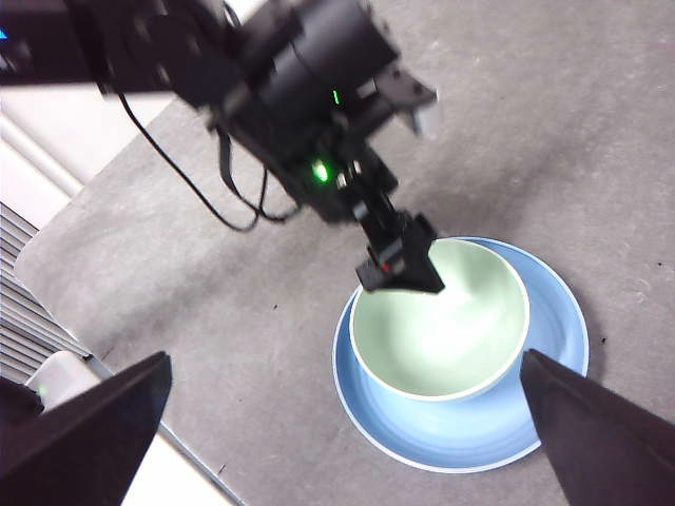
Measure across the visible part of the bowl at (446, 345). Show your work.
Actual size ~ 13.3 cm
Edge pixels: (368, 373), (520, 278)
Size in the image = sqrt((520 - 368)**2 + (373 - 278)**2) = 179 px
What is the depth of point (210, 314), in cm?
51.6
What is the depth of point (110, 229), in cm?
67.6
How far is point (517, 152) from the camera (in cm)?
49.4
